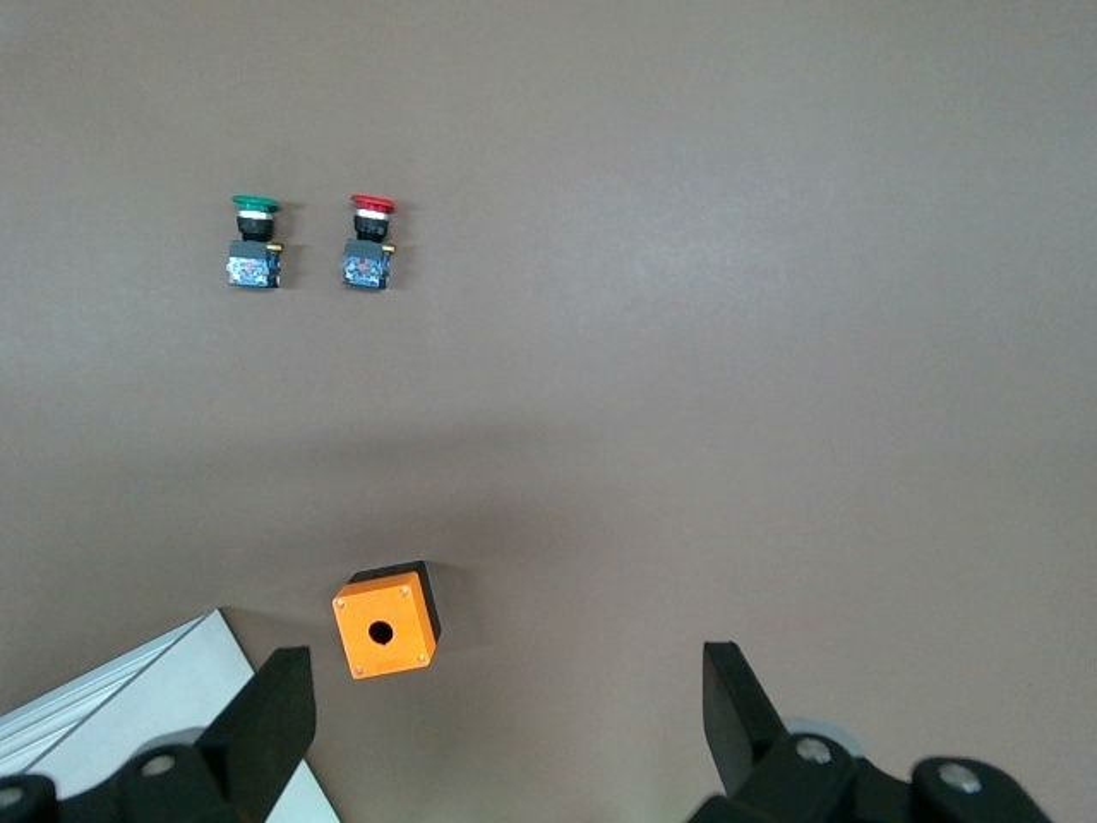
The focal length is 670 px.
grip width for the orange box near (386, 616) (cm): 9
